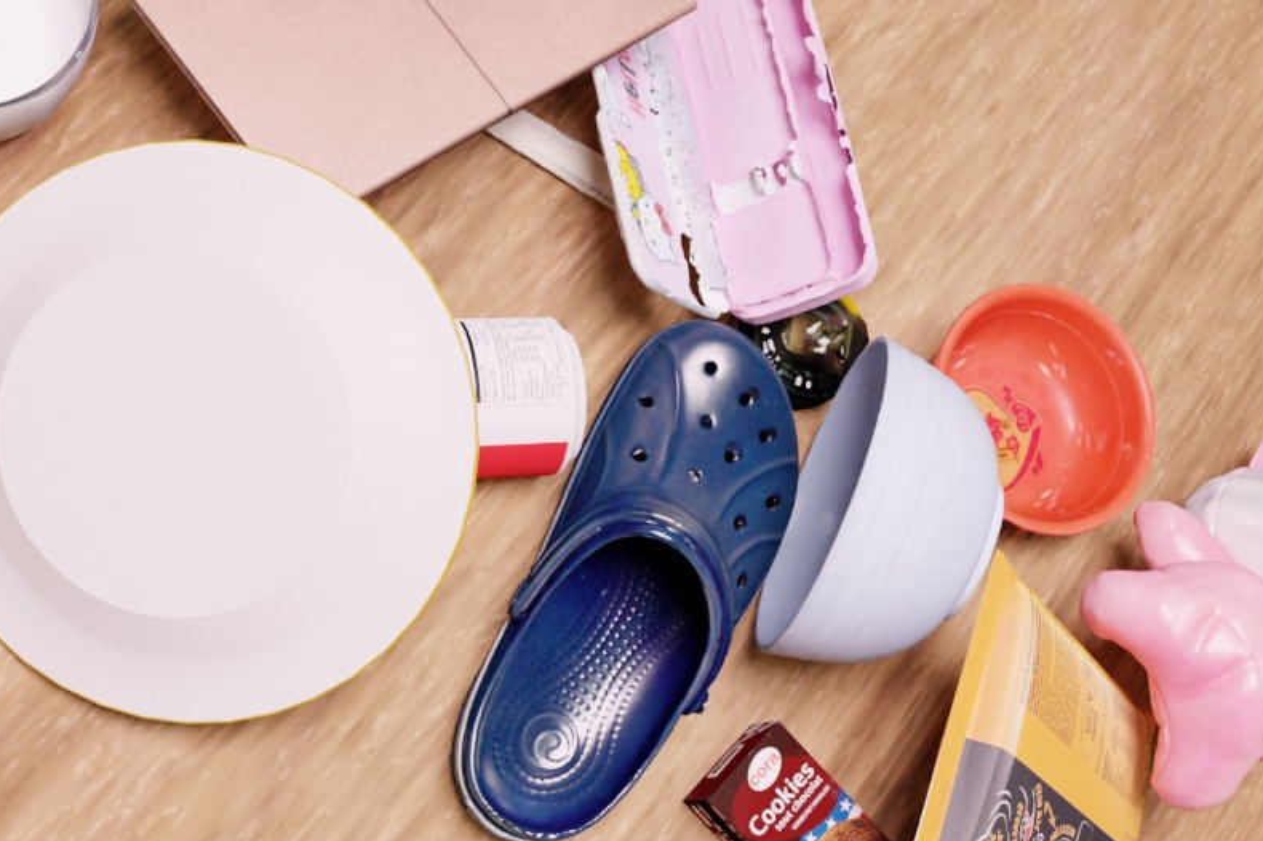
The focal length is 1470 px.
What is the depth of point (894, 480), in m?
0.614
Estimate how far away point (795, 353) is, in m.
0.701
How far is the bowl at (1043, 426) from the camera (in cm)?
75.3
